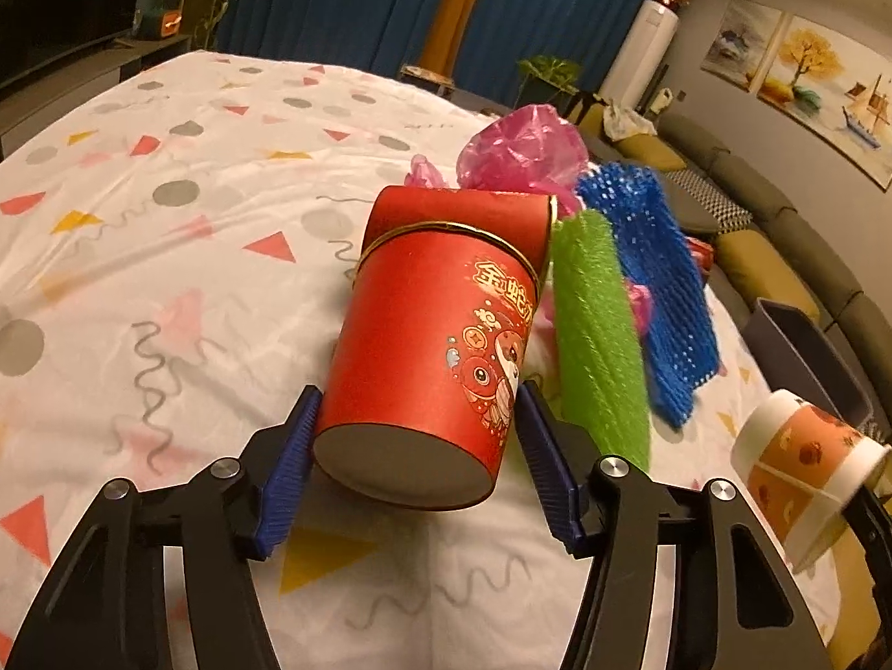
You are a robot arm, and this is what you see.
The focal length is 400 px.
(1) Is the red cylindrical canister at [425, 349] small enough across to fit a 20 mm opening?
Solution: nope
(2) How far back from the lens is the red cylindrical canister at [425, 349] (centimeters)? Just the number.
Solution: 10.2
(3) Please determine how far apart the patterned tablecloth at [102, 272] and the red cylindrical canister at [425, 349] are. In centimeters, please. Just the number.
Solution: 16.5
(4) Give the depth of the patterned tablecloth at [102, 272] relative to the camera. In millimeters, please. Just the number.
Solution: 146
